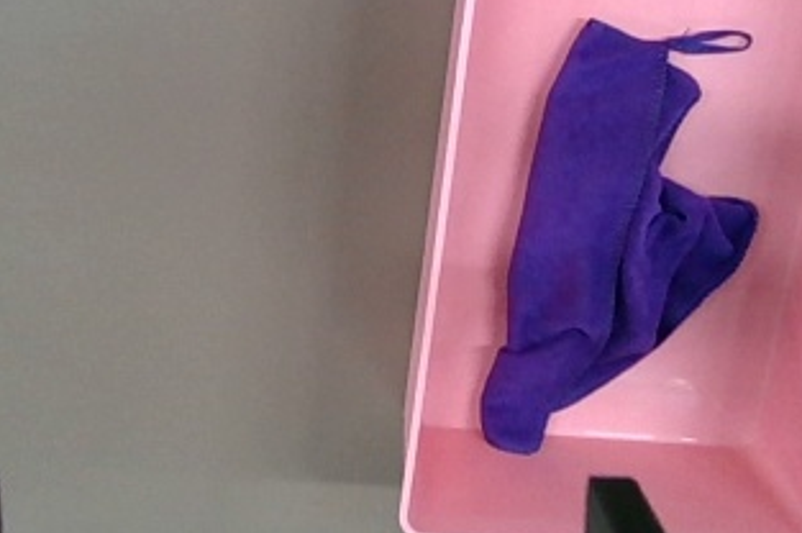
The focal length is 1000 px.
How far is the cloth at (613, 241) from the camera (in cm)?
56.8
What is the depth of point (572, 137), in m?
0.56
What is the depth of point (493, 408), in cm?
58.5
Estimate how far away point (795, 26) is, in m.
0.55
